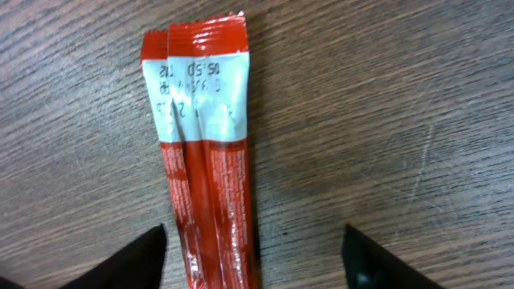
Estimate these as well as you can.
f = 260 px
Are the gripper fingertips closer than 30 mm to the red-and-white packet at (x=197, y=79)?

No

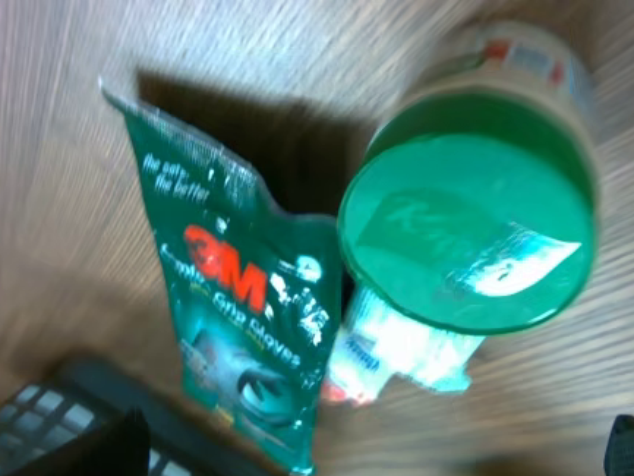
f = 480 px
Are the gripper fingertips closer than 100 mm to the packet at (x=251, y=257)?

No

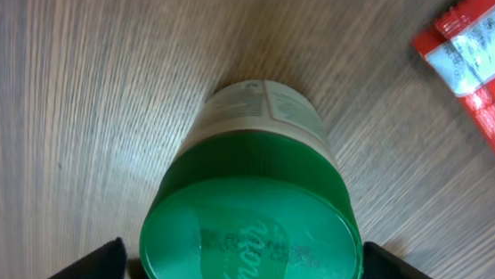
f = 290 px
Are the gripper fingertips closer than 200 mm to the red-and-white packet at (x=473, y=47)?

Yes

